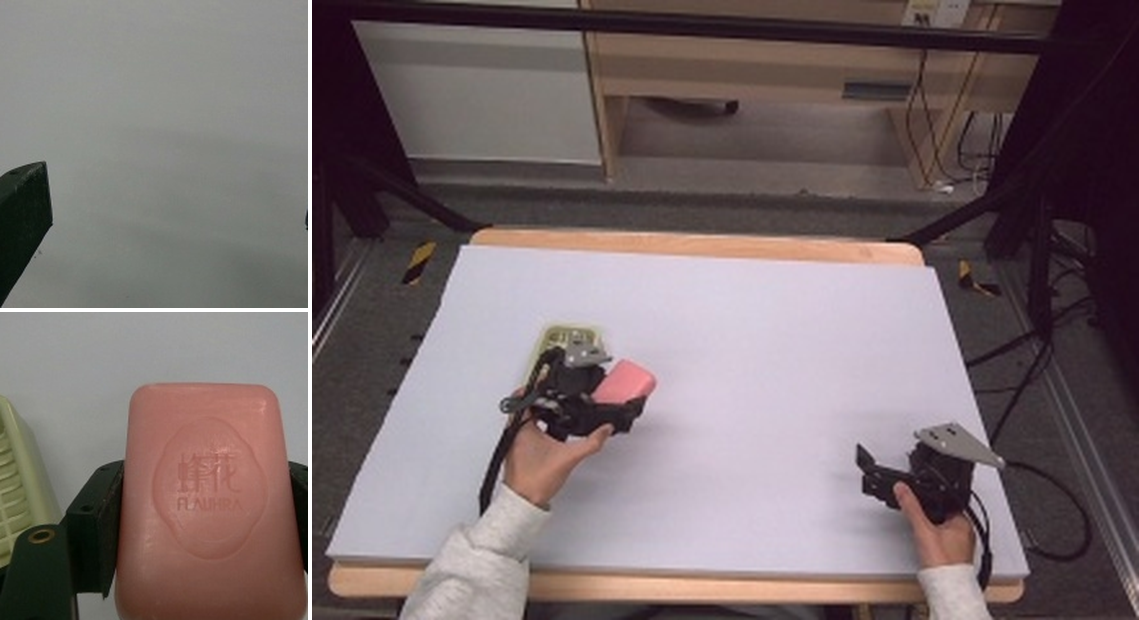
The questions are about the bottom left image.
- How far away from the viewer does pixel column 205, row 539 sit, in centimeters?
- I'd estimate 7.4 centimeters.
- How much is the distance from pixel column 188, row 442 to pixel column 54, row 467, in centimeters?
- My estimate is 14.0 centimeters.
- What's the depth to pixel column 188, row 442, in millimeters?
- It's about 83 millimeters away.
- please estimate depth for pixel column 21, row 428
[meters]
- It's roughly 0.181 meters from the lens.
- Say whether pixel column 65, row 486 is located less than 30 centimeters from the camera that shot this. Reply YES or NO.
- YES
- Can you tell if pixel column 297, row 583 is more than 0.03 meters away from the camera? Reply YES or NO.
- YES
